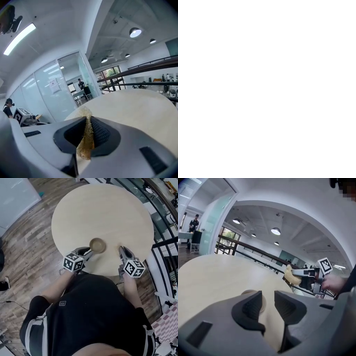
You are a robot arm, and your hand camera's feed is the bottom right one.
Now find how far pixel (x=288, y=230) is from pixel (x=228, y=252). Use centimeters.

Somewhere around 617.1 cm.

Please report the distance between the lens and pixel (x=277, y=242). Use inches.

191.8 in, roughly.

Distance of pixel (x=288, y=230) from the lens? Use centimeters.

That's 360.2 cm.

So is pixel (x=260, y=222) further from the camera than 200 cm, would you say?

yes

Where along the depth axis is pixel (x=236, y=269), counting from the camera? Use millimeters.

About 439 mm from the camera.

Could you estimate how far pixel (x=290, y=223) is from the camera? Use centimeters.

Pixel (x=290, y=223) sits about 268.3 cm away.

